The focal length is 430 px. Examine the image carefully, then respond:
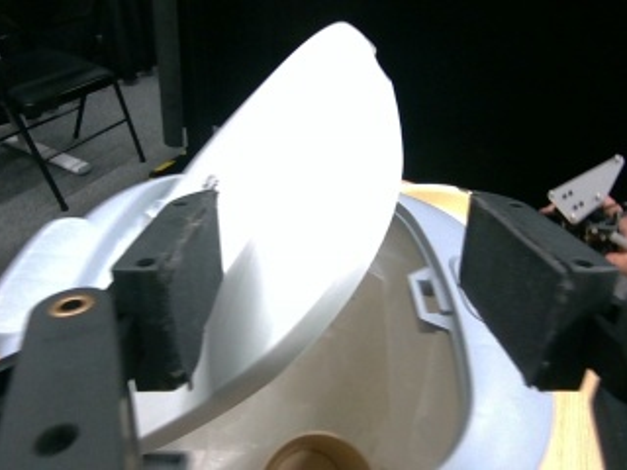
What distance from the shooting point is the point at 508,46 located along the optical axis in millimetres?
759

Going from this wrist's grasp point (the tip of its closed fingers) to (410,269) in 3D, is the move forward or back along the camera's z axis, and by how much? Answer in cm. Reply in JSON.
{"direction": "forward", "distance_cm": 10.6}

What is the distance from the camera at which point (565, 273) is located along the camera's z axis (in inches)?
2.88

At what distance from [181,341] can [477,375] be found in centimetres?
11.7

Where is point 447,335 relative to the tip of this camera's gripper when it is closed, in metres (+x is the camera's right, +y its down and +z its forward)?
(0.045, 0.035, 0.062)

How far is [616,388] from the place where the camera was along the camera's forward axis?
2.68 inches

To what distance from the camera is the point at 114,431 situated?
0.049 m

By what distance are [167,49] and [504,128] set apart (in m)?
1.170

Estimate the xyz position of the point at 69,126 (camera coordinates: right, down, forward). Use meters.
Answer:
(-1.196, -0.534, 2.060)

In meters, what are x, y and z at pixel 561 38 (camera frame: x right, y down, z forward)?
(0.412, -0.327, 0.700)

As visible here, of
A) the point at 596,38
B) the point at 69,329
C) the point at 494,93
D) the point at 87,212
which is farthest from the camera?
the point at 87,212

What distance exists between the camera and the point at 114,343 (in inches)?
2.48

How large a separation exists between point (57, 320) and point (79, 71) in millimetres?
1854

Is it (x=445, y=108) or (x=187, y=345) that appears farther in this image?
(x=445, y=108)

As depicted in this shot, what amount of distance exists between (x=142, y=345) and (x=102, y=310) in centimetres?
1.0

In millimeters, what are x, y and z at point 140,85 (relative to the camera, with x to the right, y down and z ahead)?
(-1036, -896, 2515)

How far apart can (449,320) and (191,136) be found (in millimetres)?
1646

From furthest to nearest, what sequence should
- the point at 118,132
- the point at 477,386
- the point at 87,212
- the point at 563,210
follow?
1. the point at 118,132
2. the point at 87,212
3. the point at 563,210
4. the point at 477,386

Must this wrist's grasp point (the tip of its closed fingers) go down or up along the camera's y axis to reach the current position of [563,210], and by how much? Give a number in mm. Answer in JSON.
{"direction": "up", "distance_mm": 34}

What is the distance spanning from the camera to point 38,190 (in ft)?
5.565

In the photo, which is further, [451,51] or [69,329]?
[451,51]

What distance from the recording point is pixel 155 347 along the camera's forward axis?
0.076 meters

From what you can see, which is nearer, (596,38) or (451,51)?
(596,38)

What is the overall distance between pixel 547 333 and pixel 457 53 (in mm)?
869

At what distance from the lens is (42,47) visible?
172.7 centimetres

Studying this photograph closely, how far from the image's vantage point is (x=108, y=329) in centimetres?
6.6

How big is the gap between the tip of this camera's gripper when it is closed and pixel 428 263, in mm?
102
